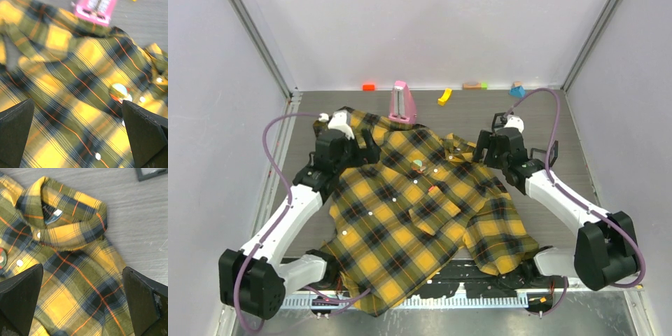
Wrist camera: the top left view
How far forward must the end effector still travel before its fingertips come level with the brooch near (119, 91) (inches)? 5.7 in.
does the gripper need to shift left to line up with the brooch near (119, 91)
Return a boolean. False
